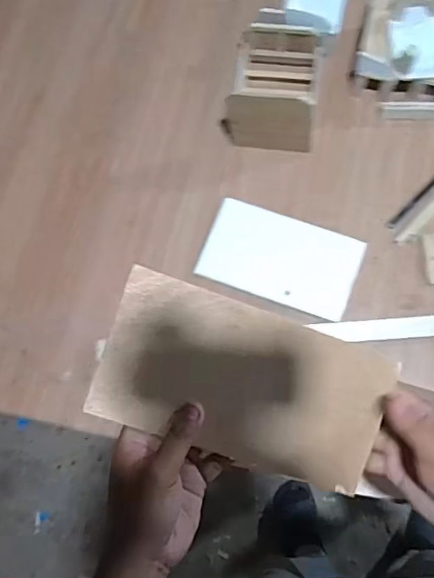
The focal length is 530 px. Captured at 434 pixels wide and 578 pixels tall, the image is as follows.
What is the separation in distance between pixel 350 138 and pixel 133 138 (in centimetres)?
33.3

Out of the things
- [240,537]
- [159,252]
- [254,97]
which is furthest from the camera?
[240,537]

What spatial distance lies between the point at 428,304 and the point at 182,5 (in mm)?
620

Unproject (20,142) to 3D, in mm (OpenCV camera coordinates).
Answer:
(-300, -226, 847)

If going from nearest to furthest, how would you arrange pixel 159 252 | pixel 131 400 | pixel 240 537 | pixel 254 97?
pixel 131 400 → pixel 254 97 → pixel 159 252 → pixel 240 537

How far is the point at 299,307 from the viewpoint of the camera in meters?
0.715

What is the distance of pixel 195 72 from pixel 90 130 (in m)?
0.188

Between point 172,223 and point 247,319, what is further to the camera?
point 172,223

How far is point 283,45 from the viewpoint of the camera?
78.3cm

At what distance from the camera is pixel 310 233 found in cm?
75.3

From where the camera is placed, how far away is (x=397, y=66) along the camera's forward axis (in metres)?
0.739

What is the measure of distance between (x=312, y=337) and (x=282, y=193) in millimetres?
390

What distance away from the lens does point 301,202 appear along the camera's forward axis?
766 mm

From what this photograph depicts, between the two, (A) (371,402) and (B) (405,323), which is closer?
(A) (371,402)

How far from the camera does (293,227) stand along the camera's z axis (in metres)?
0.759

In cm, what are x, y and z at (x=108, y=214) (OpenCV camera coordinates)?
(-15.8, -11.0, 79.9)

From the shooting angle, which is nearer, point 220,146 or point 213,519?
point 220,146

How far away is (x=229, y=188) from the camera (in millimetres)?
779

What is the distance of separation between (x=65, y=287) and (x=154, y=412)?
402 millimetres

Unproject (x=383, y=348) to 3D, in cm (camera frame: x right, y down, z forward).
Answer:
(22.4, 8.0, 68.9)

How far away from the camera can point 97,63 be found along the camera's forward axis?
87.9cm

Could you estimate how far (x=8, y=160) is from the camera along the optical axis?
839 millimetres

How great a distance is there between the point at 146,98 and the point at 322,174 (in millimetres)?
307
